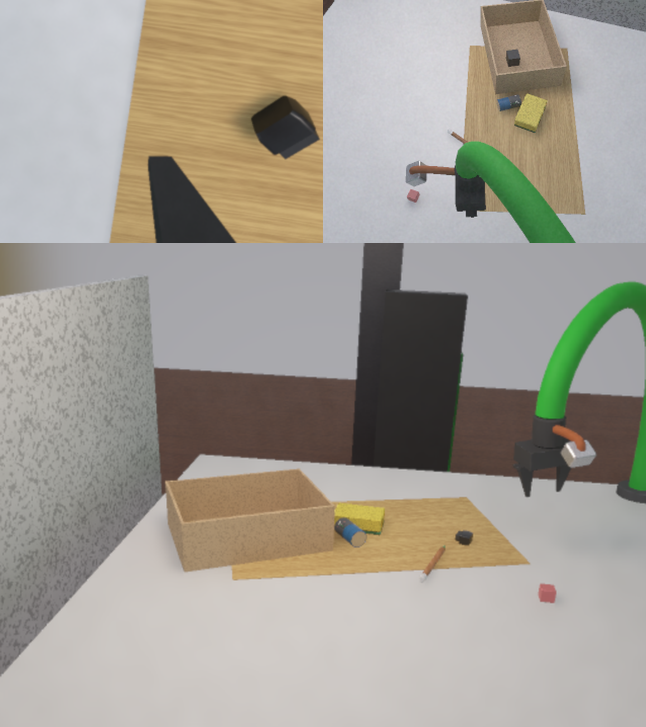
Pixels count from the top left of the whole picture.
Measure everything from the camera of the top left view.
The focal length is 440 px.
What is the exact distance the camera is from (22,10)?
22.6cm

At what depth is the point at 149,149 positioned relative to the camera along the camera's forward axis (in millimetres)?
284

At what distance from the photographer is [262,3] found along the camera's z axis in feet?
0.733

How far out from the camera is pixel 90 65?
0.812 feet

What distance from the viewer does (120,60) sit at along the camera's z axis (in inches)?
9.66
